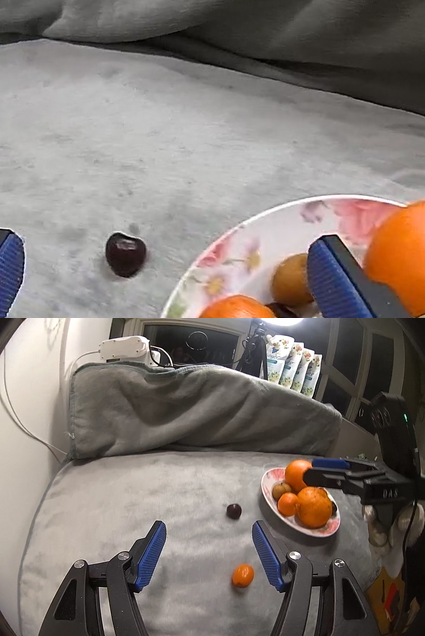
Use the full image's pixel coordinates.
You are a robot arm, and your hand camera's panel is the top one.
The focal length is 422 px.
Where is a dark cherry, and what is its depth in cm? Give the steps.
Pixel: (125, 254)
Edges: (105, 248), (144, 263)
Span in the image = √((144 − 105)² + (263 − 248)²) = 42 px
Physical span ≈ 2.4 cm
Depth = focal length × physical span ÷ span in the image = 422 × 2.4 ÷ 42 = 24.1 cm
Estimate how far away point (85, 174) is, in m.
0.296
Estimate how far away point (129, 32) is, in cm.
37.6
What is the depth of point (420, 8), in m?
0.231
